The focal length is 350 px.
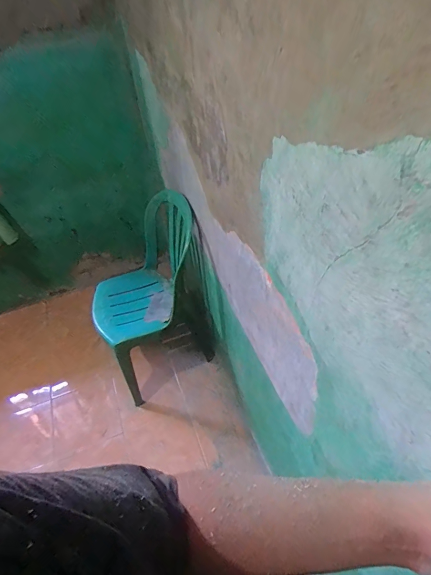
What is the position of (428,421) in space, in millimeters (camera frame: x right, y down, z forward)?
(241, 152, 395)

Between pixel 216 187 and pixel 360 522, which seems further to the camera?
pixel 216 187

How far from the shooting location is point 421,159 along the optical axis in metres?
0.295

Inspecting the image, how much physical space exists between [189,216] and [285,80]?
2.925ft

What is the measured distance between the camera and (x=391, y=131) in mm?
316

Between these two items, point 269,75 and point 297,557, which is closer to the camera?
point 297,557

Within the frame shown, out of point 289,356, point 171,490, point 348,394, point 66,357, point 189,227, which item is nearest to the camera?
point 171,490

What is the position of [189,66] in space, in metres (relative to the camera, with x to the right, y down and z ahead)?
(-0.060, -0.505, 0.796)

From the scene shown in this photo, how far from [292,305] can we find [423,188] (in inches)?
14.55

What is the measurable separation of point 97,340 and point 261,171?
65.42 inches

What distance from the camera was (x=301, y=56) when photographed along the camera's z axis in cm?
40.9

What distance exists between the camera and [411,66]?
0.279 metres

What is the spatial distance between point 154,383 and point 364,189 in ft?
5.291

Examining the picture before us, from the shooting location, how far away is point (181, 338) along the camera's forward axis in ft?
6.138

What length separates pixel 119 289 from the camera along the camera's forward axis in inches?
63.16

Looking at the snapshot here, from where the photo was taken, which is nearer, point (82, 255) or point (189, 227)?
point (189, 227)

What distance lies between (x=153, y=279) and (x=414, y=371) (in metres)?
1.326

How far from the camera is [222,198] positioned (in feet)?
2.839

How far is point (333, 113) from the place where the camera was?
384 mm

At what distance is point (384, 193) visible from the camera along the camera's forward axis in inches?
13.70

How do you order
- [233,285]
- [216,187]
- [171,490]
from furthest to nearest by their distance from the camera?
1. [233,285]
2. [216,187]
3. [171,490]

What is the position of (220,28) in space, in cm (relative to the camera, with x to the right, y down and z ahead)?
(0.8, -44.2, 59.6)

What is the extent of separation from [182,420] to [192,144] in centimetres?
114.6
